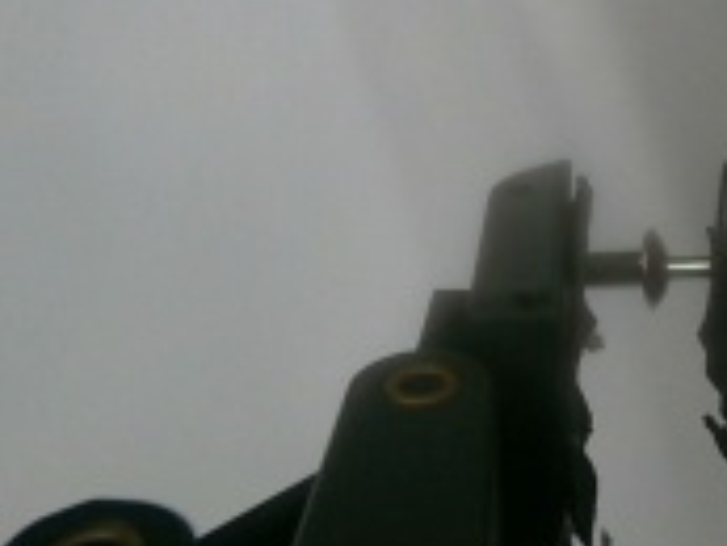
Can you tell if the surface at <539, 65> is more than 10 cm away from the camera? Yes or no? yes
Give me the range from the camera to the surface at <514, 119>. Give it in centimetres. 23.6 cm
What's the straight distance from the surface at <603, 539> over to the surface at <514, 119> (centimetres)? 10.7 cm
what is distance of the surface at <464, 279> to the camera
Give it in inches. 9.0 in
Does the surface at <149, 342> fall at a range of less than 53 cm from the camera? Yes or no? yes
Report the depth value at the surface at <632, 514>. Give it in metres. 0.213 m
